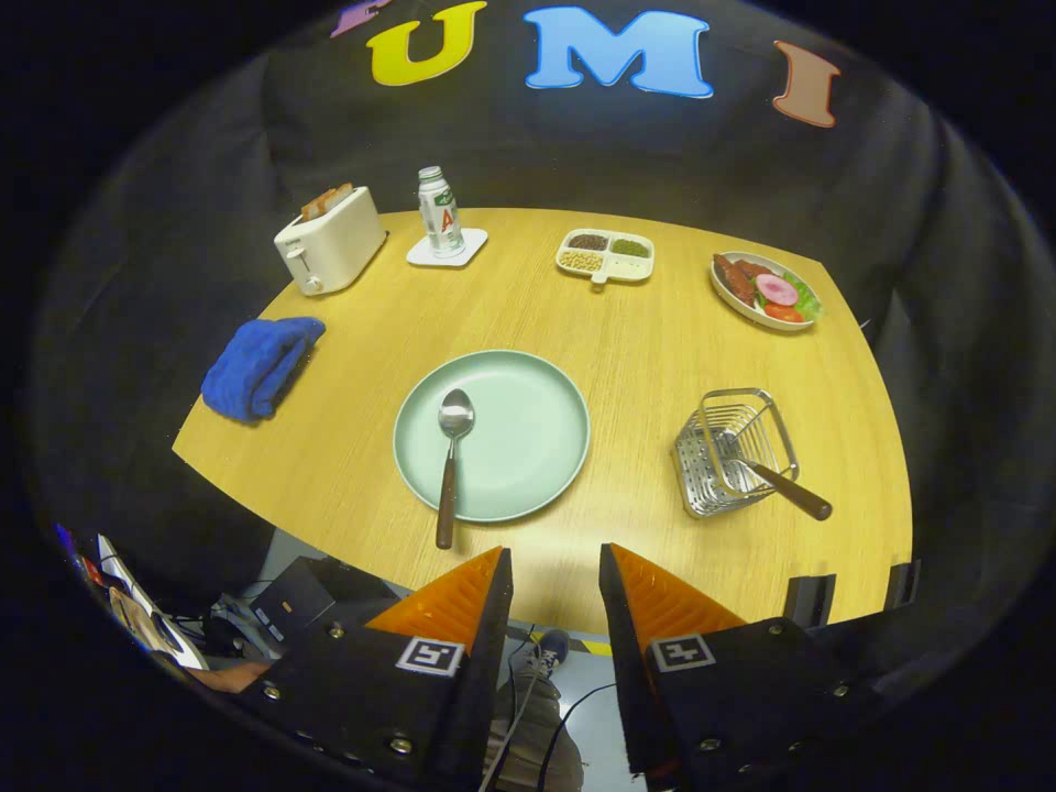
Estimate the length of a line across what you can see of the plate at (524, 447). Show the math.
Actual size ≈ 20.4 cm
Opposite edges: (394, 436), (589, 436)
Size in pixels = 589 - 394 = 195 px
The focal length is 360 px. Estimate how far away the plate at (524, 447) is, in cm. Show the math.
Distance from the camera = focal length × actual size / size in pixels = 360 × 20.4 / 195 = 37.7 cm
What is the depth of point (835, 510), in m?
0.29
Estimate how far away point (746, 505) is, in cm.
28.6
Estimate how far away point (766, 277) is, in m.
0.49
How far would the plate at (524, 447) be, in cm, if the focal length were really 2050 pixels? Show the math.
Distance from the camera = focal length × actual size / size in pixels = 2050 × 20.4 / 195 = 214.5 cm
